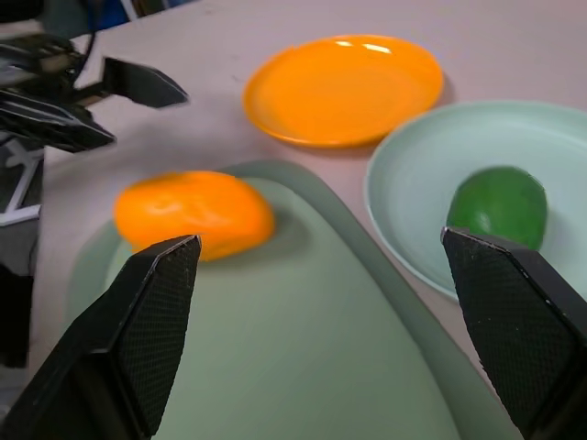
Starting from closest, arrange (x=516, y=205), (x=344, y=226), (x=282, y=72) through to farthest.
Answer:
(x=516, y=205) < (x=344, y=226) < (x=282, y=72)

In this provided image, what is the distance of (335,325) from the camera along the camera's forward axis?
0.22 m

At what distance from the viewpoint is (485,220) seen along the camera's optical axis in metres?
0.21

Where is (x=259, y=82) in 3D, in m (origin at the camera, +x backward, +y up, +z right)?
(-0.391, 0.148, -0.032)

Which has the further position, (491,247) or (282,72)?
(282,72)

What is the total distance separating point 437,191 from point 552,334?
22.0cm

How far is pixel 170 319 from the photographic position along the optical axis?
0.08 m

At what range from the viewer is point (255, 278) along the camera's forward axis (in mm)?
244

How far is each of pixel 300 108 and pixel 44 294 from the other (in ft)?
0.91

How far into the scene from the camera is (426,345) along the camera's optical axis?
0.656 feet

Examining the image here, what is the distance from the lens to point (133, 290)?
2.63 inches

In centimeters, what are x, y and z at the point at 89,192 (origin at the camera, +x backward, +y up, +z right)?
(-33.3, 2.5, -18.5)

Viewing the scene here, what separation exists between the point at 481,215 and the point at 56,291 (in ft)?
0.96

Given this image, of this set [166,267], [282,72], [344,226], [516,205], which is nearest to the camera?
[166,267]

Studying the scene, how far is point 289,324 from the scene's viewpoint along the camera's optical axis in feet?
0.72

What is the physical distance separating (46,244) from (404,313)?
284 mm

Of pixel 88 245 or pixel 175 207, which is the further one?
pixel 88 245

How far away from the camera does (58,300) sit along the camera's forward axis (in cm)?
25.7

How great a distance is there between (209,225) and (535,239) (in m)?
0.19

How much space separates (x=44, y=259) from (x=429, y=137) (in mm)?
328

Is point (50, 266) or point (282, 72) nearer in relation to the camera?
point (50, 266)

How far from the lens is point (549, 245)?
0.22 meters

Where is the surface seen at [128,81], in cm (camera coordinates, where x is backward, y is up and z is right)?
(-27.2, 10.5, -12.1)
